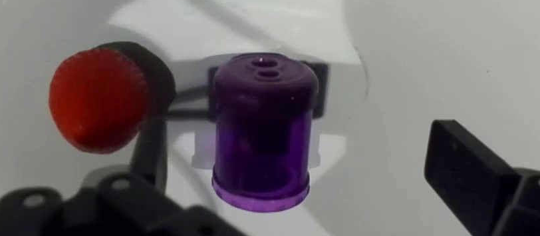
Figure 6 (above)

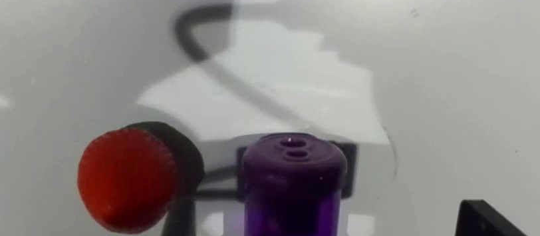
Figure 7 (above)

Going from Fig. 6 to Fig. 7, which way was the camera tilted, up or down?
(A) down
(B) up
(B)

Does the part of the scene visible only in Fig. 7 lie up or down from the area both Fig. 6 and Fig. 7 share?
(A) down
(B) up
(B)

